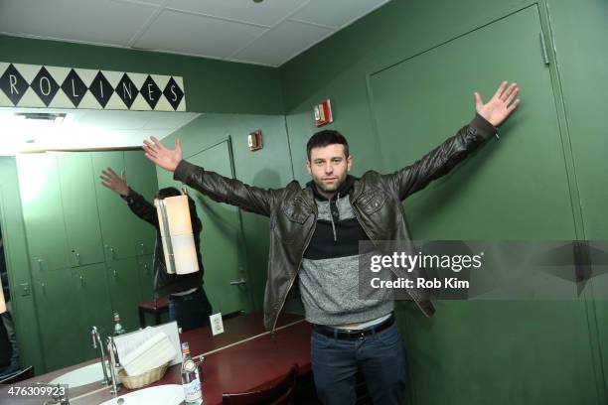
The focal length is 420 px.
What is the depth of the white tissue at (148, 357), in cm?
207.6
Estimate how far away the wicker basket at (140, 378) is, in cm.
201.4
